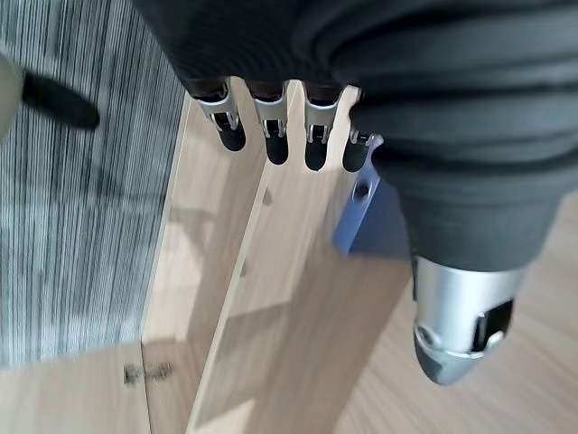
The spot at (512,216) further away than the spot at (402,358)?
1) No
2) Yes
1)
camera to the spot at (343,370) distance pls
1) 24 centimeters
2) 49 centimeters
2)
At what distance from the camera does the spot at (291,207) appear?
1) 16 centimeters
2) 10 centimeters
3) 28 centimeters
3)
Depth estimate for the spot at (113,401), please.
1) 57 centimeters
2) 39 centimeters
1)
